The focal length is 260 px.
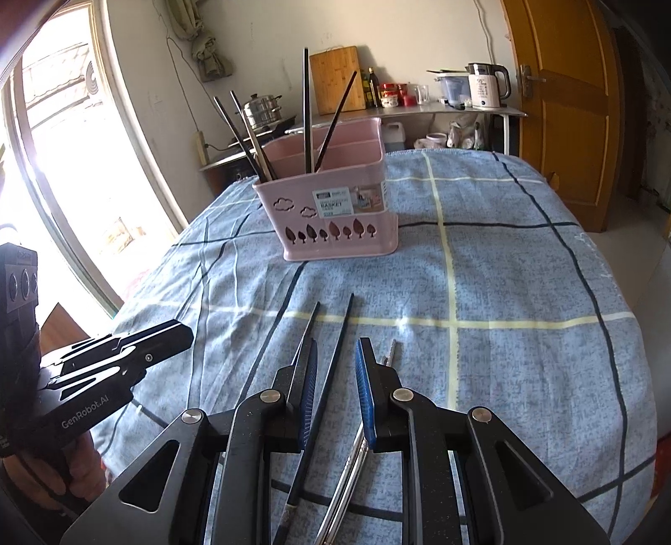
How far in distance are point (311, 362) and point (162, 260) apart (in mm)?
493

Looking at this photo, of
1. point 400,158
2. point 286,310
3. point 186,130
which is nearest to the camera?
point 286,310

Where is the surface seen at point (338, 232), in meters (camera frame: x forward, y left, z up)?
(0.291, -0.005, 0.056)

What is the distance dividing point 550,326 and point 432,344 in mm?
114

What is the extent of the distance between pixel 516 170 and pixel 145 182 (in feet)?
5.49

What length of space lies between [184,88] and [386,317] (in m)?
1.80

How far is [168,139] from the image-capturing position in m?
1.10

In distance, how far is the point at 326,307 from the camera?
254 millimetres

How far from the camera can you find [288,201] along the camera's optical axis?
10.69 inches

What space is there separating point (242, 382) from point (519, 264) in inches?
11.77

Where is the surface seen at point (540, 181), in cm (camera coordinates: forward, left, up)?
(33.9, -38.7, 18.8)

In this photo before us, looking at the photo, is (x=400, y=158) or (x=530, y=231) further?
(x=400, y=158)

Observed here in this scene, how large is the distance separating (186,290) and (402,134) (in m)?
1.44

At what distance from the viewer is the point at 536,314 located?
17.6 cm

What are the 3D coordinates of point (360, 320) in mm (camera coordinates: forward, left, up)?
(232, -25, -35)

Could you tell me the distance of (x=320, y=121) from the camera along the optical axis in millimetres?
1158

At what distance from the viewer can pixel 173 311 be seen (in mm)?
316

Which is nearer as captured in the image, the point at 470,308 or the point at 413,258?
the point at 470,308

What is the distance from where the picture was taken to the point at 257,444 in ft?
0.18

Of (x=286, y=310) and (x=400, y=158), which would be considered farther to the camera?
(x=400, y=158)

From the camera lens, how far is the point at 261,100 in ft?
3.86

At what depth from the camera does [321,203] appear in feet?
0.87

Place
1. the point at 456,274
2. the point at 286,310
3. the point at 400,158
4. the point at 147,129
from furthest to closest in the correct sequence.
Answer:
the point at 147,129 → the point at 400,158 → the point at 286,310 → the point at 456,274
